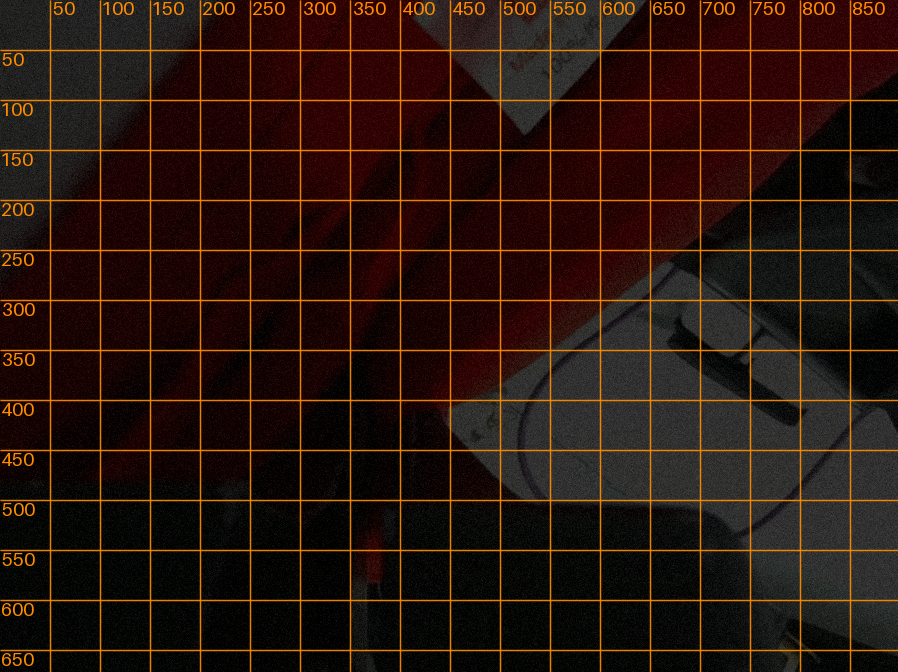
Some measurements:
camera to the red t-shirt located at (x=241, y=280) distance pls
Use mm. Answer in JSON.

{"estimate_mm": 108}

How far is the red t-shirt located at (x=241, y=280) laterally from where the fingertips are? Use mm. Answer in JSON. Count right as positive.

{"right_mm": -27}

